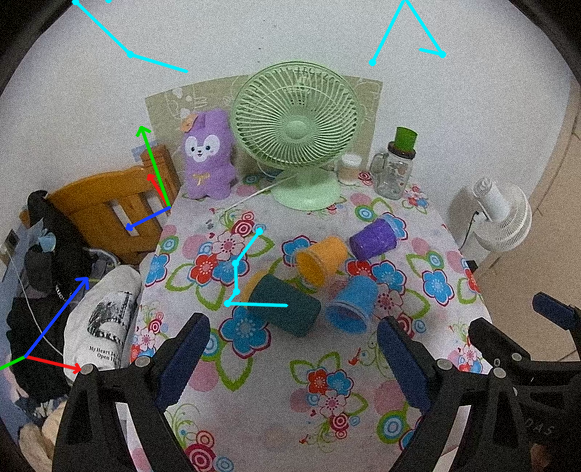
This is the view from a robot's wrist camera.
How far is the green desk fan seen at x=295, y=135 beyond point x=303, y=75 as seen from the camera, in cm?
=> 7 cm
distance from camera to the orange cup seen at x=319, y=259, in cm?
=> 34 cm
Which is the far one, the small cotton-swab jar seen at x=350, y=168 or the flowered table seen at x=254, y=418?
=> the small cotton-swab jar
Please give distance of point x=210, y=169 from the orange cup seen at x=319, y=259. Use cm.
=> 34 cm
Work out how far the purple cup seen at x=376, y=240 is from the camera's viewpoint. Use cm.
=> 38 cm
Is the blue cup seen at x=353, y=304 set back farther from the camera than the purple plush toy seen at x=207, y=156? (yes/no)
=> no
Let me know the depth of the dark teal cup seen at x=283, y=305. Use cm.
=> 31 cm
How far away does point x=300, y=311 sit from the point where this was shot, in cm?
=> 31 cm
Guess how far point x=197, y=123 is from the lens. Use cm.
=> 43 cm
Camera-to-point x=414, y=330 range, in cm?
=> 33 cm
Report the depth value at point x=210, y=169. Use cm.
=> 48 cm
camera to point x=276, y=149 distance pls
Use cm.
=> 35 cm
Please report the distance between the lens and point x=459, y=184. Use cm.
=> 68 cm
